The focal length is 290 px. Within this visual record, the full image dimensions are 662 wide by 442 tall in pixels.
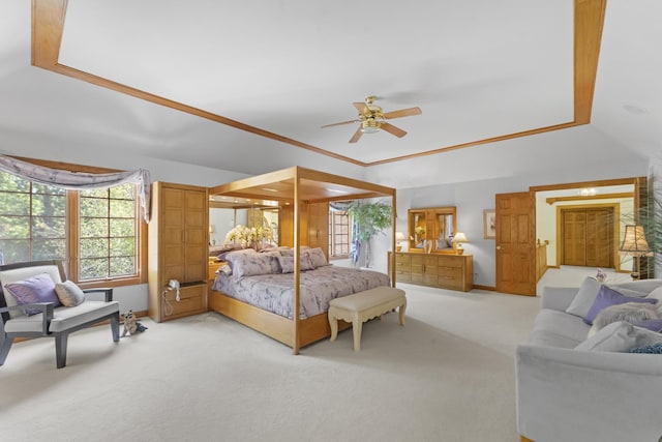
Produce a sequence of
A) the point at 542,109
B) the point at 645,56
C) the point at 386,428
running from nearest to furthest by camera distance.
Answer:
the point at 386,428 < the point at 645,56 < the point at 542,109

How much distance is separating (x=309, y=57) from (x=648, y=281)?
13.5ft

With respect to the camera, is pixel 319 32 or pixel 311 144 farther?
pixel 311 144

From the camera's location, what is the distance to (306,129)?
4715mm

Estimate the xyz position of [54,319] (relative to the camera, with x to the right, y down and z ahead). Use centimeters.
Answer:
(-266, 94, 283)

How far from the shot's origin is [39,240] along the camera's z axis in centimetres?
375

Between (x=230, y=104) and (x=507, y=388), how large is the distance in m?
4.20

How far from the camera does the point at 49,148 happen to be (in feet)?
12.1

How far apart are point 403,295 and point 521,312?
214 cm

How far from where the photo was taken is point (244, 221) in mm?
5598

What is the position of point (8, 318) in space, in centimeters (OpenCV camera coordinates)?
(-317, 96, 290)

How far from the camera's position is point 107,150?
13.5ft

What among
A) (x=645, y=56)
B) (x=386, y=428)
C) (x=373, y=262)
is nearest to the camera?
(x=386, y=428)

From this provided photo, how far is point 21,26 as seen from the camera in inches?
92.3

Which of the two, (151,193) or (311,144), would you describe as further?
(311,144)

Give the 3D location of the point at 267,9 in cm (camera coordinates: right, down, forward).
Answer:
(-47, -156, 217)

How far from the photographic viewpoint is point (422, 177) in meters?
6.85

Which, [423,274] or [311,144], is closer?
[311,144]

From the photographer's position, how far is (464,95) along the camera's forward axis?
360cm

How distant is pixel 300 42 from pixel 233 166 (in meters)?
3.23

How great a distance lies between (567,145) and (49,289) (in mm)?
7428

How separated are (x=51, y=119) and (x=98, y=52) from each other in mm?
1441

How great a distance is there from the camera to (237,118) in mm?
4207
